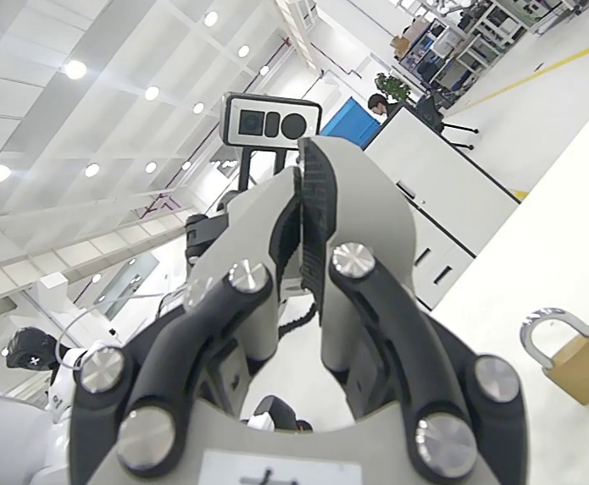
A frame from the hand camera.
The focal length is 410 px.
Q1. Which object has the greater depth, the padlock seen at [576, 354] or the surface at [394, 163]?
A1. The surface at [394, 163]

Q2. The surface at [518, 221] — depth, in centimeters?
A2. 49.9 centimeters

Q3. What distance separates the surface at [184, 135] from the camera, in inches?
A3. 261.0 inches

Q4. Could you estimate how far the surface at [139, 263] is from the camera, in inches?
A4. 257.4 inches

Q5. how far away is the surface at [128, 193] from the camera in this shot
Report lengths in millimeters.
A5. 6671 millimeters

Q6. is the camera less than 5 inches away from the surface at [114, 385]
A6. Yes

